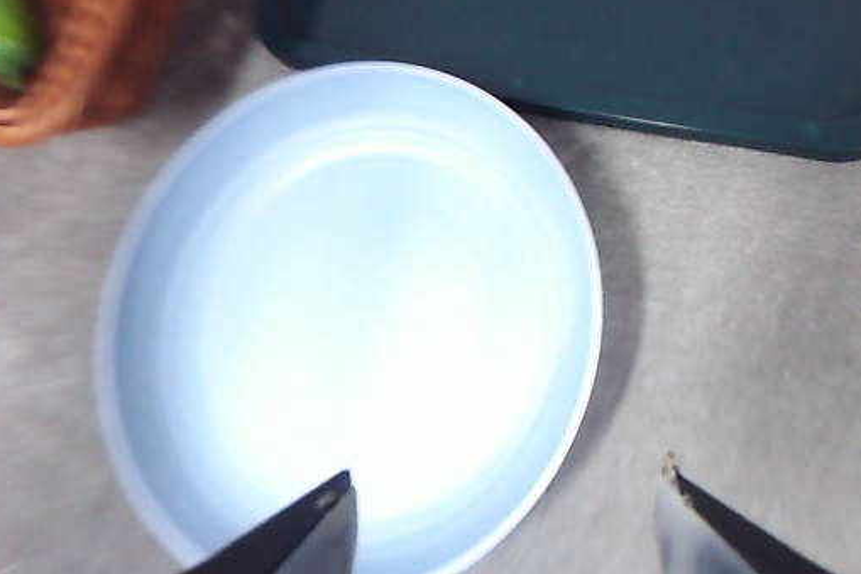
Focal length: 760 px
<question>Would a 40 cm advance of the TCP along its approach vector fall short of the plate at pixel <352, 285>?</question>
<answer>no</answer>
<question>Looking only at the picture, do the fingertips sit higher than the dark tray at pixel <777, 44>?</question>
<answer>no</answer>
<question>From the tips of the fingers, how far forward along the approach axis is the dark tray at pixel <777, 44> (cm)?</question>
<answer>about 18.6 cm</answer>
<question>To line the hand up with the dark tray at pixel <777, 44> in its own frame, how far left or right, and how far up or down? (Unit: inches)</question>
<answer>3.7 in right, then 2.8 in up</answer>
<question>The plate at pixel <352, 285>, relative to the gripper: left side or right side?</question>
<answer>left</answer>
